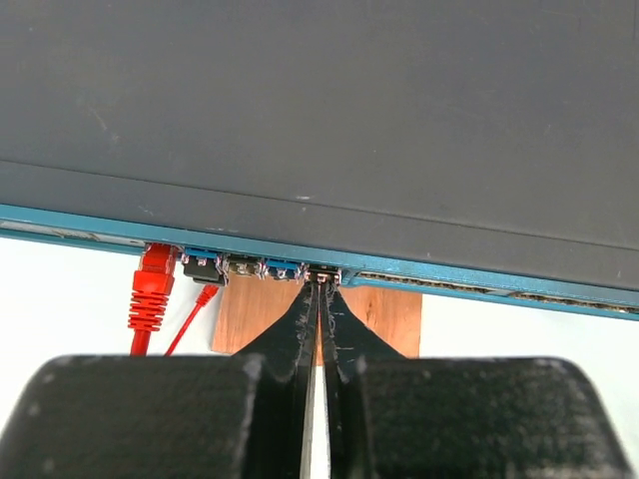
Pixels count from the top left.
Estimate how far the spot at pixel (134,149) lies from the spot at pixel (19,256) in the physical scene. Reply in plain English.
Measured point to point, the spot at pixel (19,256) and the spot at pixel (134,149) are 15.7 inches apart.
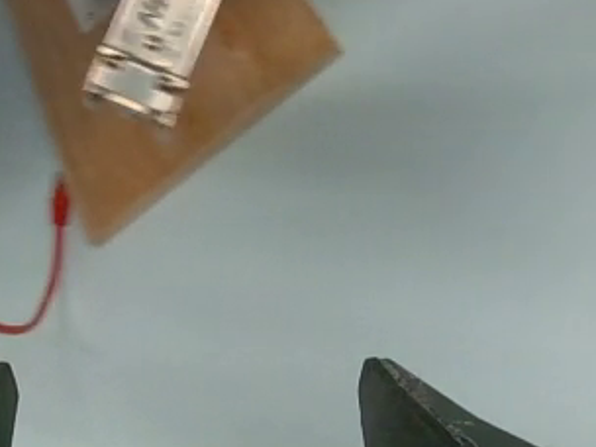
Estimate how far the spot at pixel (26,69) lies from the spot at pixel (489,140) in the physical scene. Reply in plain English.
Measured point to point, the spot at pixel (489,140) and the spot at pixel (26,69) are 15.9 inches apart.
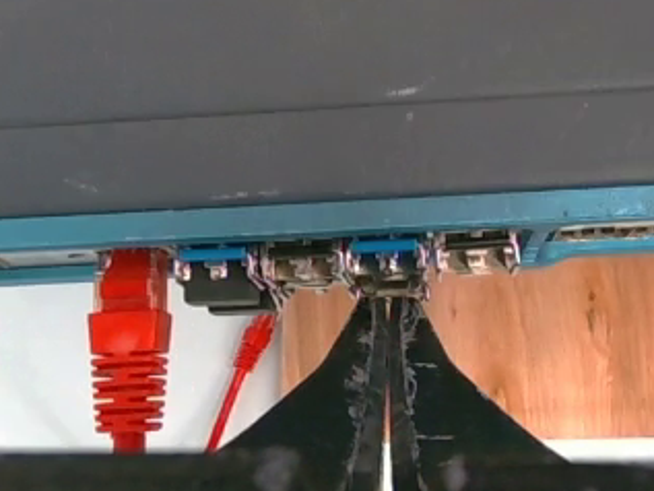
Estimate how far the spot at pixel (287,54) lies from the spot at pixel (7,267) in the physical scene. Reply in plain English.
Measured point to point, the spot at pixel (7,267) and the spot at pixel (287,54) are 3.1 inches apart.
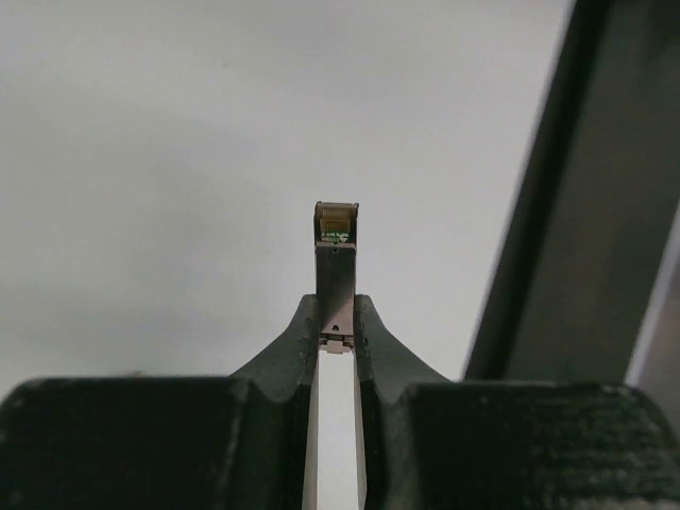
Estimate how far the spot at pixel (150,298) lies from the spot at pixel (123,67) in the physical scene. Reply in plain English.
Measured point to point, the spot at pixel (123,67) and the spot at pixel (150,298) are 5.5 inches apart.
